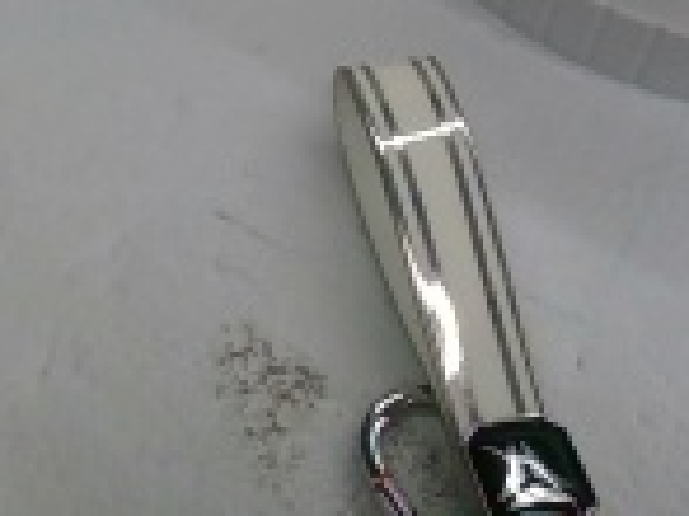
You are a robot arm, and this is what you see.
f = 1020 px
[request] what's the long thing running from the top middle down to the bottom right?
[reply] it's a keychain with a white looped strap that has dark stripes.
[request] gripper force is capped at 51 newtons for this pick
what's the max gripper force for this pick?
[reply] 51 newtons
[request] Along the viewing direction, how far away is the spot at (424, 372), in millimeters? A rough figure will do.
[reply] approx. 168 mm
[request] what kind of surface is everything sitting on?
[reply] a plain grey surface with dark scuffs
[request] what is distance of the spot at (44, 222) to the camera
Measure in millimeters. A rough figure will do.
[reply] approx. 177 mm
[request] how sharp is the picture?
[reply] pretty blurry and low-res
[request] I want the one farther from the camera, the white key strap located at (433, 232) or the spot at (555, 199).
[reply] the spot at (555, 199)
